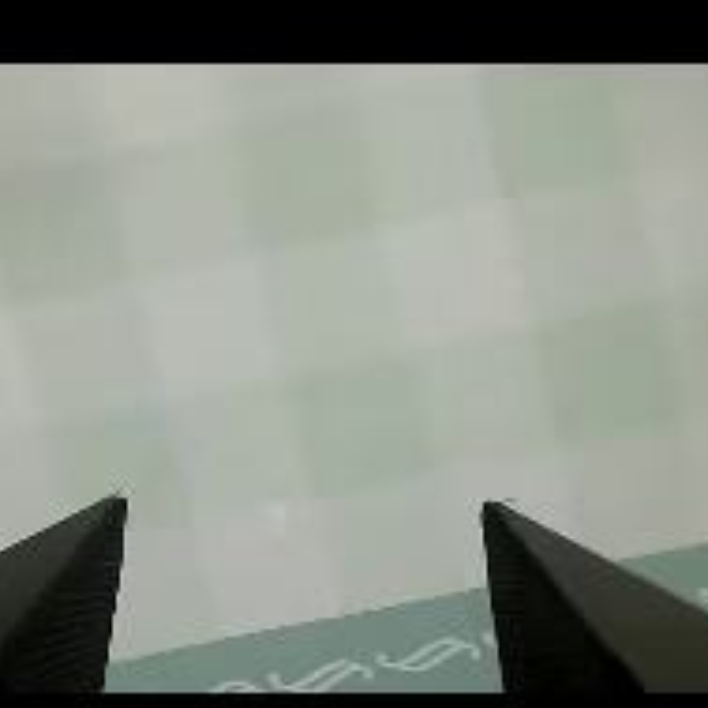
Q: What distance separates the spot at (616, 361) from the camera in mm? Return JSON.
A: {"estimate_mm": 288}
Q: Depth estimate for the spot at (590, 350), please. Use mm. Return JSON.
A: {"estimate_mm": 288}
Q: I want to know how far the spot at (99, 260) is from the camera. Use mm. Return JSON.
A: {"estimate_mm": 277}
Q: How far back from the lens is the spot at (249, 147) in mm? Return JSON.
A: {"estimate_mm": 278}
Q: Depth reading at the spot at (282, 428) in mm? Return JSON.
A: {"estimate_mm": 284}
